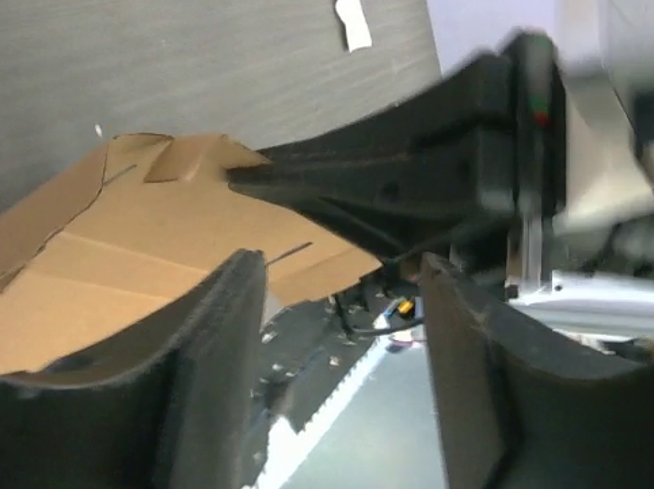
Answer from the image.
> Would you say the cardboard at pixel (x=109, y=241) is less than 30 cm from the gripper's fingertips?
yep
